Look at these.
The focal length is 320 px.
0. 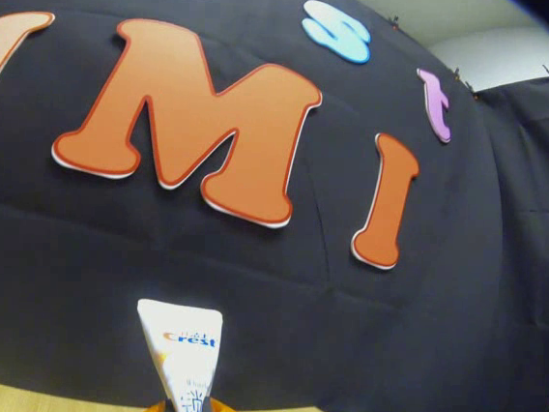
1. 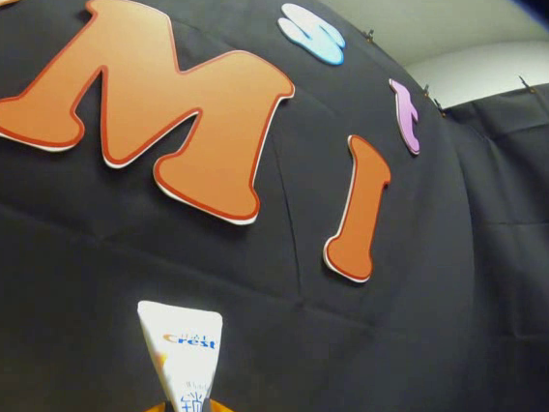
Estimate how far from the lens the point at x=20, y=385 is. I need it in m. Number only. 0.195
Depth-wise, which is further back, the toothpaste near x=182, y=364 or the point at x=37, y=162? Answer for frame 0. point at x=37, y=162
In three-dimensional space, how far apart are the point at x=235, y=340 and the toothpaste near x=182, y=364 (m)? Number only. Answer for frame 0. 0.406
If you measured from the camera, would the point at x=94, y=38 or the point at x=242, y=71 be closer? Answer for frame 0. point at x=94, y=38
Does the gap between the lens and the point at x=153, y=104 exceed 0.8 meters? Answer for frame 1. Nope.
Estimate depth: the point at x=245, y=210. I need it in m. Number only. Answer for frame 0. 0.494
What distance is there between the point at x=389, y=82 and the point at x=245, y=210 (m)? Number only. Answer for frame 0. 0.598
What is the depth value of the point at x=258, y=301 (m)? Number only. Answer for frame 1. 0.432
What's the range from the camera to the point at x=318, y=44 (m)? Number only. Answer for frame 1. 0.630
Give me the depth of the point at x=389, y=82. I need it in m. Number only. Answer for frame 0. 0.740
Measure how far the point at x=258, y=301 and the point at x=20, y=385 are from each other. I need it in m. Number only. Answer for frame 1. 0.349
